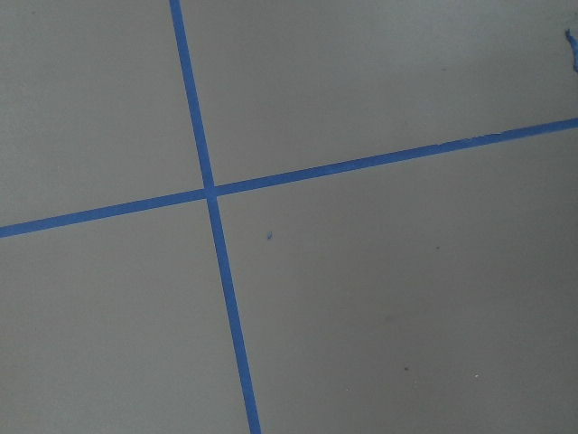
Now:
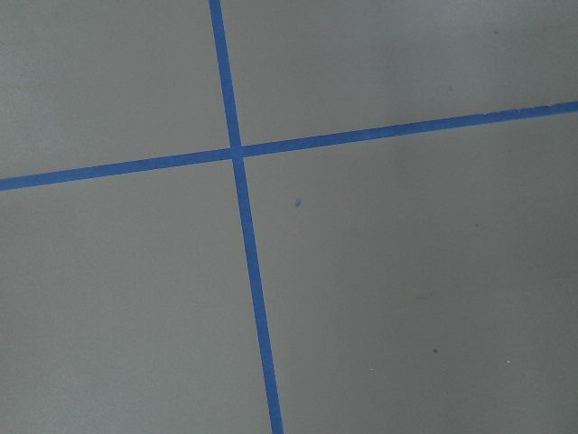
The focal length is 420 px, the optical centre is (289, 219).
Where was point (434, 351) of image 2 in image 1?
[406, 369]
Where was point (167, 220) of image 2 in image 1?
[147, 258]
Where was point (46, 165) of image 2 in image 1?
[33, 214]
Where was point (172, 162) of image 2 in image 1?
[150, 204]
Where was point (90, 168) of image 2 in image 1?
[74, 214]
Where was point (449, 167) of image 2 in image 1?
[409, 195]
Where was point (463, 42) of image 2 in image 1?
[415, 79]
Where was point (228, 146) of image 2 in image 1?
[202, 186]
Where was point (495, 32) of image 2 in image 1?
[444, 69]
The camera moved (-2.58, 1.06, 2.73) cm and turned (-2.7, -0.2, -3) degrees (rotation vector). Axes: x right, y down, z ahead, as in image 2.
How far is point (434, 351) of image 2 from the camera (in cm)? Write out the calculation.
In image 1: (406, 369)
Lens distortion: small
With the camera's turn undone = (406, 369) rotated by (2.7, 0.2, 3) degrees = (398, 353)
Disparity in x = 398 - 434 = -36 px
Pixels from centre = 398 - 289 = 109 px
Depth = (focal length * move right - pixels from centre * move ahead) / disparity = (420 * (-2.58) - 109 * 2.73) / (-36) = (-1083.6 - 297.57) / (-36) = -1381.17 / (-36) = 38.4 cm
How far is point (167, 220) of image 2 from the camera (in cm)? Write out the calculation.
In image 1: (147, 258)
Lens distortion: small
With the camera's turn undone = (147, 258) rotated by (2.7, 0.2, 3) degrees = (148, 231)
Disparity in x = 148 - 167 = -19 px
Pixels from centre = 148 - 289 = -141 px
Depth = (focal length * move right - pixels from centre * move ahead) / disparity = (420 * (-2.58) - (-141) * 2.73) / (-19) = (-1083.6 - (-384.93)) / (-19) = -698.67 / (-19) = 36.8 cm
